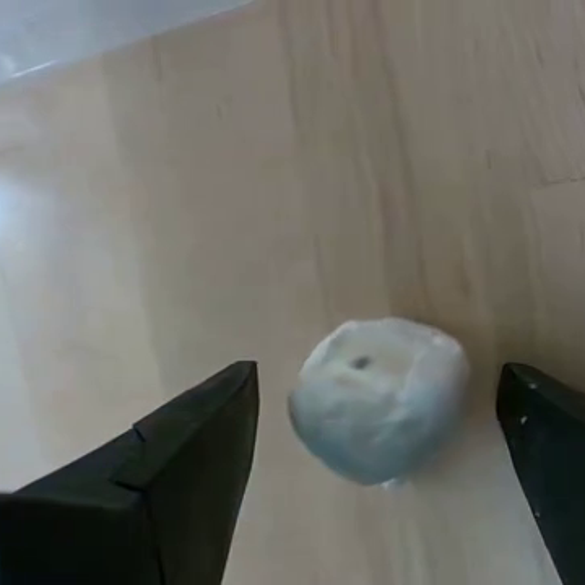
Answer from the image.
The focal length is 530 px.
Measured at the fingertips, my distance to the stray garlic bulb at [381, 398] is 0.5 in.
